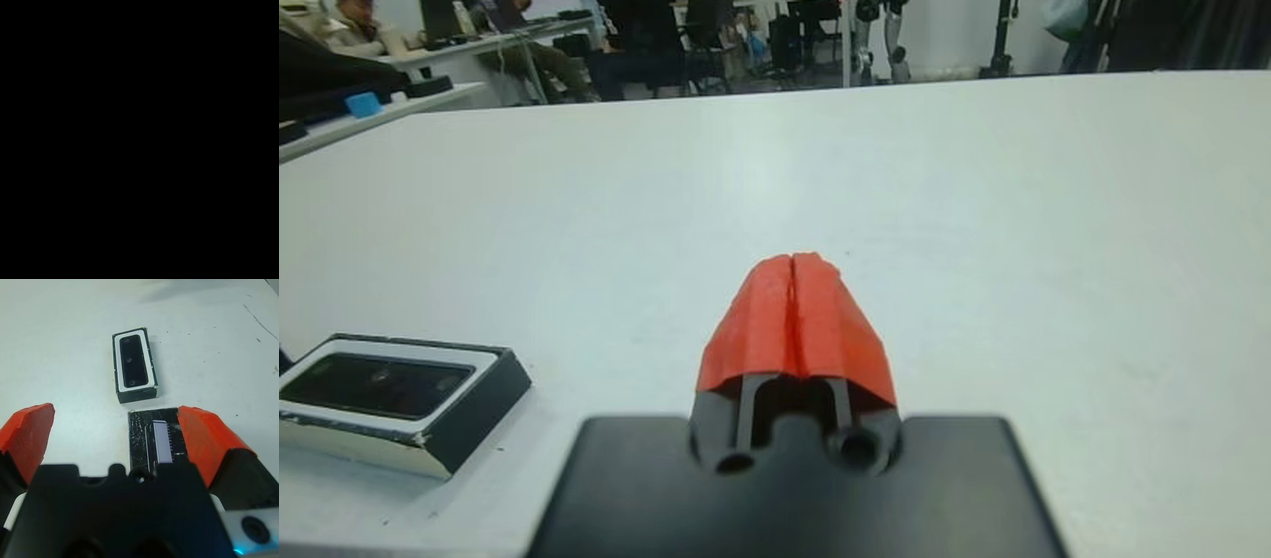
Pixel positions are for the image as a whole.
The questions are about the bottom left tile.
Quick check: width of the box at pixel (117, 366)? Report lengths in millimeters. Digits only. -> 46
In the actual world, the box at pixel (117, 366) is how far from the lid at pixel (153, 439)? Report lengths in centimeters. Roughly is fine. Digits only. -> 11
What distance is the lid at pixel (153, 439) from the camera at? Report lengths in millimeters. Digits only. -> 163
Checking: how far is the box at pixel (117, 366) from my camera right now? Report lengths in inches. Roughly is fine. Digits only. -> 9
